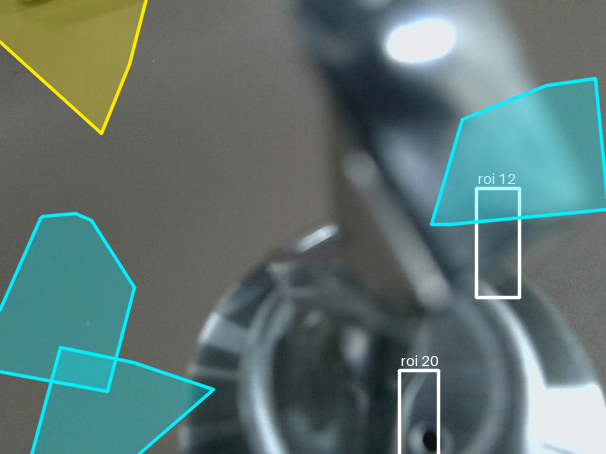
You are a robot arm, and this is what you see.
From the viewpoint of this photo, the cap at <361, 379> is 7.6 inches away.
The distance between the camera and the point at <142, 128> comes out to 11.9 inches.
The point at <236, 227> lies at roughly 10.2 inches from the camera.
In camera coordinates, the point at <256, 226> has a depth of 10.2 inches.
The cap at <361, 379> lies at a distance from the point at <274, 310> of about 2.0 inches.
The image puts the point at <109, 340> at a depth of 9.0 inches.
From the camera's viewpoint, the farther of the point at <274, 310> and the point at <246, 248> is the point at <246, 248>.
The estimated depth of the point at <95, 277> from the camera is 9.8 inches.
